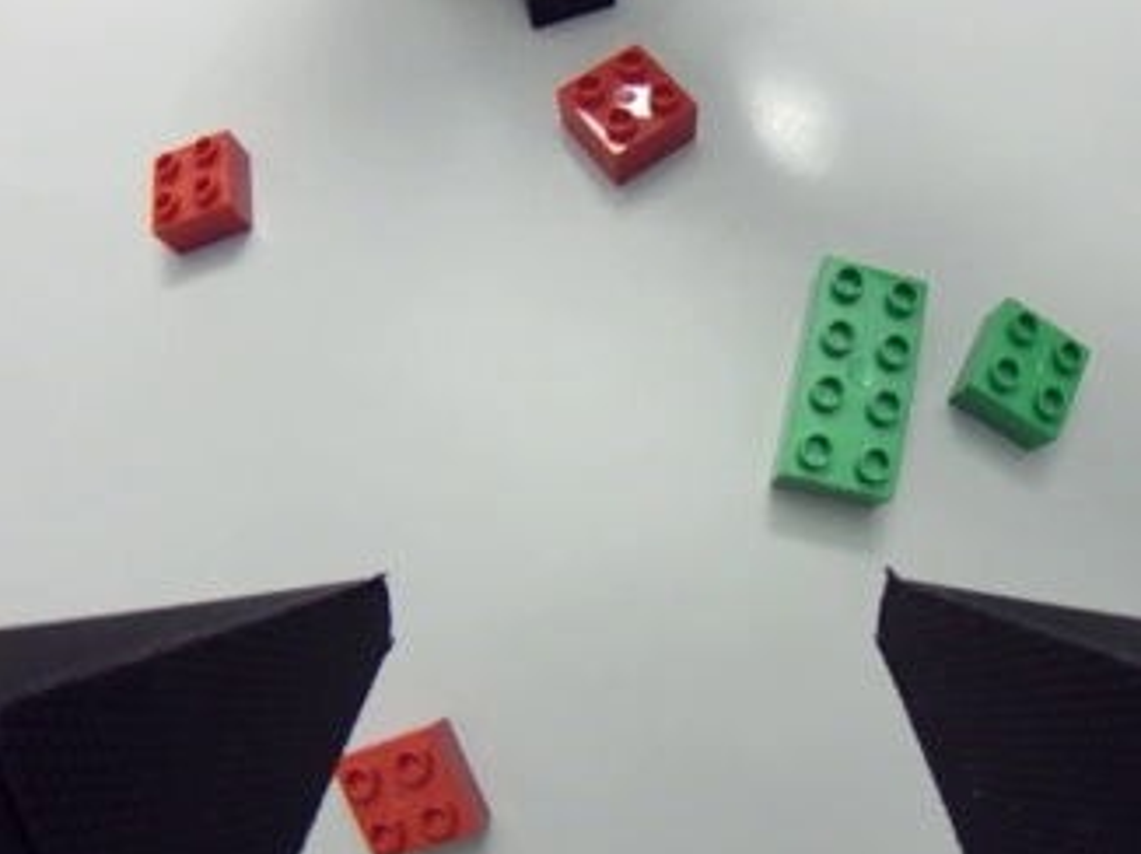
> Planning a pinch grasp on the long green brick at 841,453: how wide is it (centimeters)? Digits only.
3.2
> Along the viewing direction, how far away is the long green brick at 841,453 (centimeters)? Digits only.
20.1
